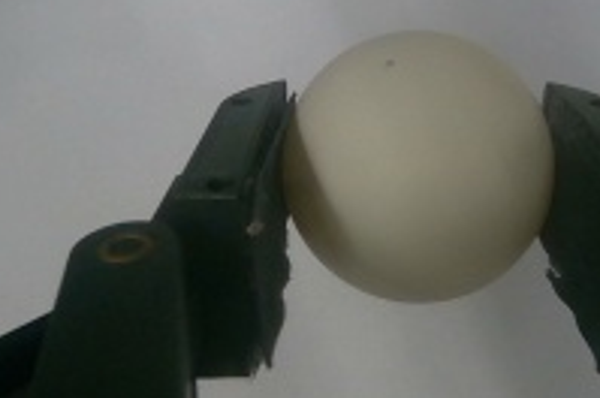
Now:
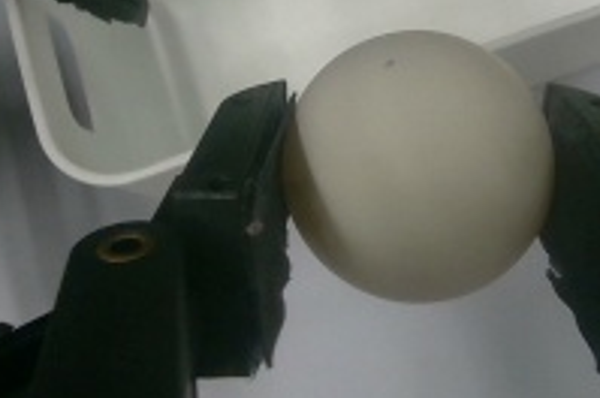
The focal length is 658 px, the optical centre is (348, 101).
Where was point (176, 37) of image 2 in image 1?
out of view
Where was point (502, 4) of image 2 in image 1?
out of view
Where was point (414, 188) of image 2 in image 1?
moved
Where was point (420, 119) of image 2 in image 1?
moved
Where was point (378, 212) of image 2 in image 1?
moved
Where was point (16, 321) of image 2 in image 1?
out of view
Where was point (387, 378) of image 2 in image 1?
out of view
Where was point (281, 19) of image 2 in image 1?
out of view
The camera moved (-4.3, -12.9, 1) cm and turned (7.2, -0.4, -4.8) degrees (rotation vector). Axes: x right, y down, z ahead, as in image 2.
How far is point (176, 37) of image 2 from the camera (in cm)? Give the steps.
Match in image 1: out of view, so can't triangulate
Estimated depth ≈ 28.2 cm
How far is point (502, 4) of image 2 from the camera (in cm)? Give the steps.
Match in image 1: out of view, so can't triangulate
Estimated depth ≈ 29.1 cm
